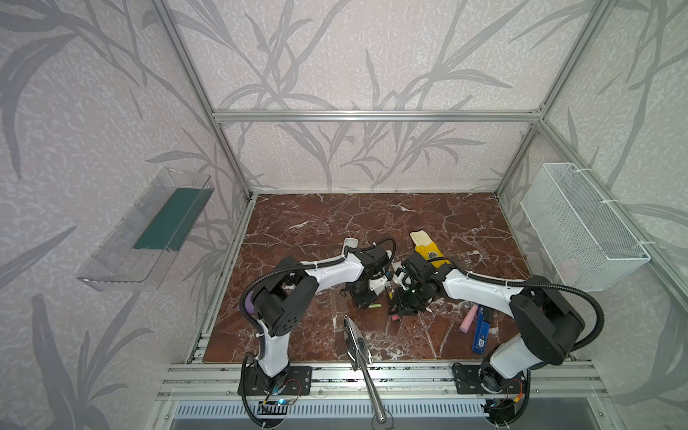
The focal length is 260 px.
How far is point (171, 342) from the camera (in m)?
0.796
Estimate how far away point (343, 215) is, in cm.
116.8
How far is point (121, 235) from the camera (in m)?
0.627
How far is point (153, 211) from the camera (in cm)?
72.8
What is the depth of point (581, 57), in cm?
80.7
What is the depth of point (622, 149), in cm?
70.1
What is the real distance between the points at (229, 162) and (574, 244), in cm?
128.8
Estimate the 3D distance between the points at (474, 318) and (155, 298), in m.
0.963
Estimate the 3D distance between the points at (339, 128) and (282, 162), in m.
0.308
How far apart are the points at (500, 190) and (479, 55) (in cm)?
64.1
